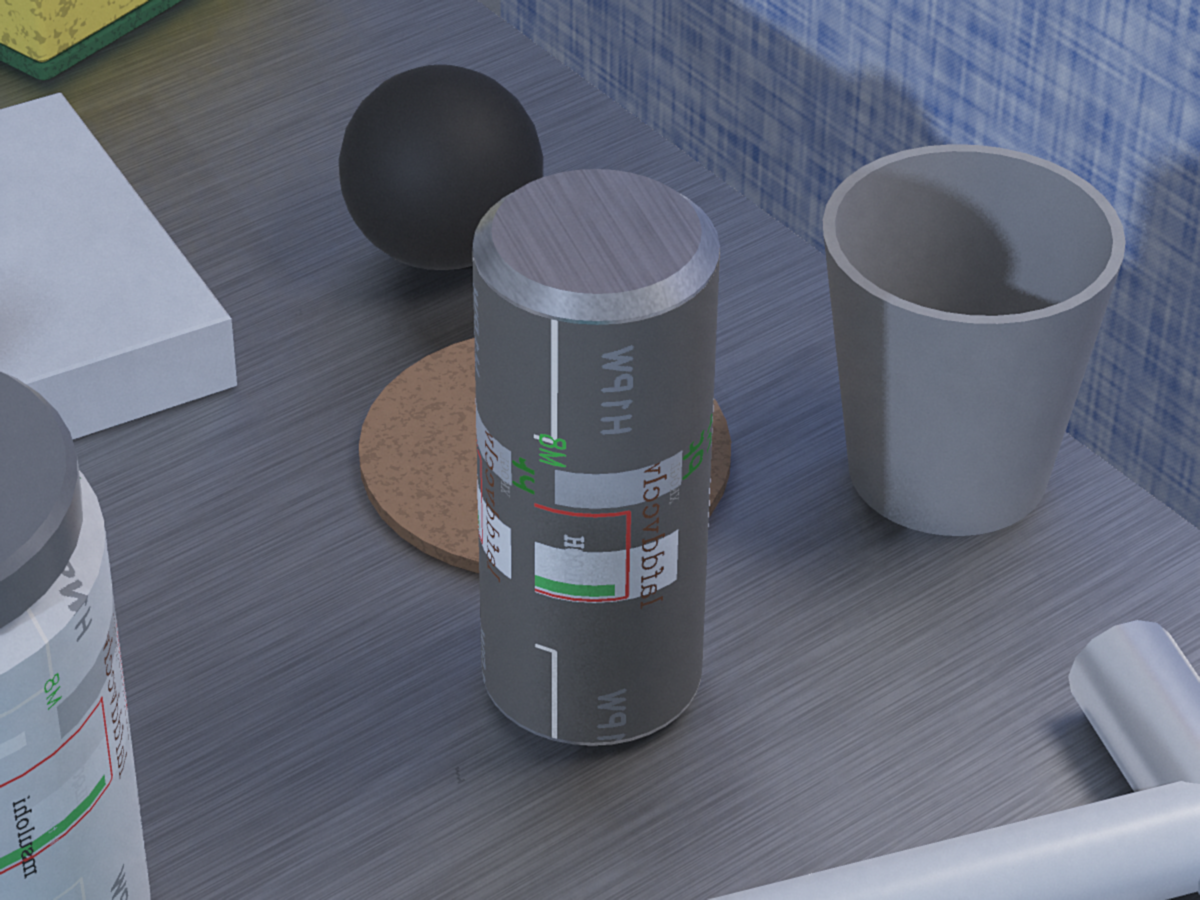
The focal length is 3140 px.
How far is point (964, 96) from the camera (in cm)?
110.3
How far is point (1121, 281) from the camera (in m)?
1.074
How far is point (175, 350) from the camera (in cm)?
82.2
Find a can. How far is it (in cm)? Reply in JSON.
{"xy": [594, 451], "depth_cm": 67.6}
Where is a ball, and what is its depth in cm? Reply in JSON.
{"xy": [434, 162], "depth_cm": 84.2}
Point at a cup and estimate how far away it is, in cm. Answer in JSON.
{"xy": [953, 380], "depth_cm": 75.5}
